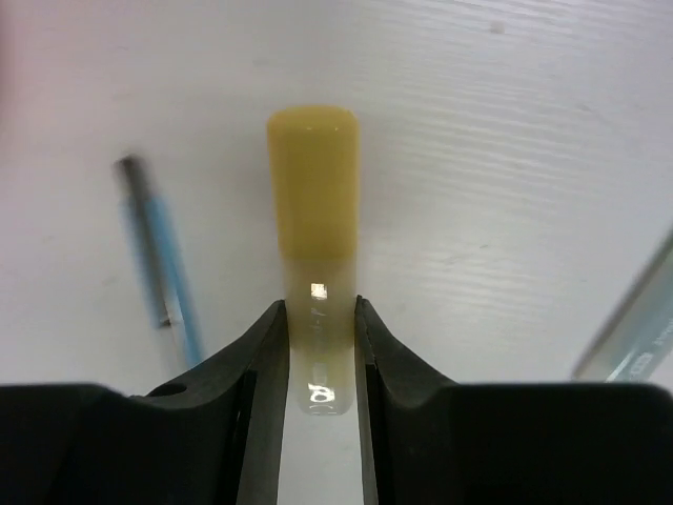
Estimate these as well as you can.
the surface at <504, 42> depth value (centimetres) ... 14.9
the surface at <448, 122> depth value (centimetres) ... 16.1
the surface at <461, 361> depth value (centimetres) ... 20.6
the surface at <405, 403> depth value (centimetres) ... 4.0
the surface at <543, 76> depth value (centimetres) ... 15.2
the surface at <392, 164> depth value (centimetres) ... 17.0
